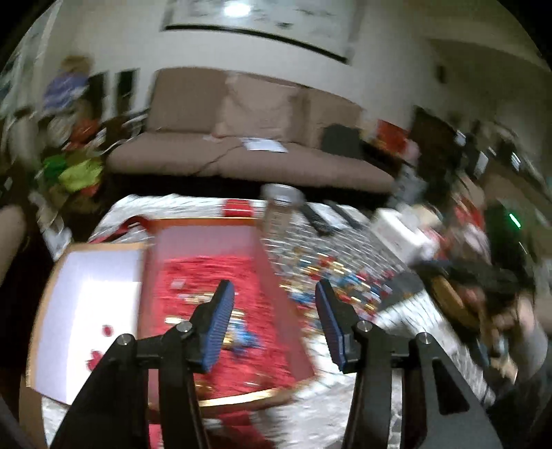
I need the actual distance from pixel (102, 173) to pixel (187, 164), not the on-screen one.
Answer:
roughly 56.9 cm
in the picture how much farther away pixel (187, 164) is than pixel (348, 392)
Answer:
roughly 70.6 cm
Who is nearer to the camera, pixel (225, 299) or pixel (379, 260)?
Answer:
pixel (225, 299)
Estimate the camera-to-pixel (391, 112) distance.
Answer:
roughly 184.2 cm
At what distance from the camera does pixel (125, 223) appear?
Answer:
roughly 41.1 cm
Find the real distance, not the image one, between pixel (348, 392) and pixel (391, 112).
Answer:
roughly 253.3 cm
